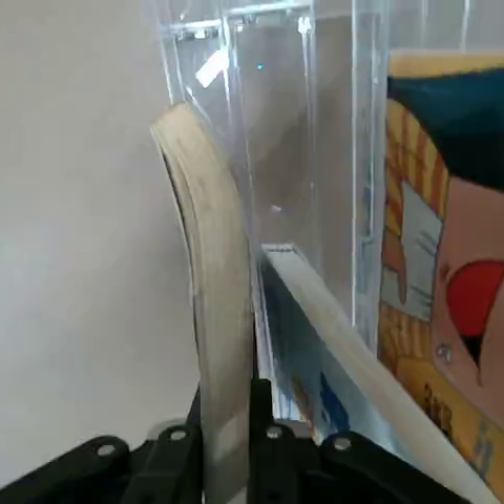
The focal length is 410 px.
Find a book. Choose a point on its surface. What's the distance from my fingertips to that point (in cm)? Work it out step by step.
Where the fingertips would meet: at (238, 396), depth ≈ 15.6 cm
Book: at (486, 322), depth ≈ 10.0 cm
Forward = object depth - fingertip depth = 10.0 - 15.6 = -5.6 cm
Right of the fingertips ≈ 6.4 cm
Down from the fingertips ≈ -3.8 cm
Distance = √(forward² + right² + down²) = √((-5.6)² + 6.4² + (-3.8)²) = 9.3 cm
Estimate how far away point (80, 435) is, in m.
0.473
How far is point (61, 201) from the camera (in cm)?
34.8
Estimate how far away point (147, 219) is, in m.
0.353
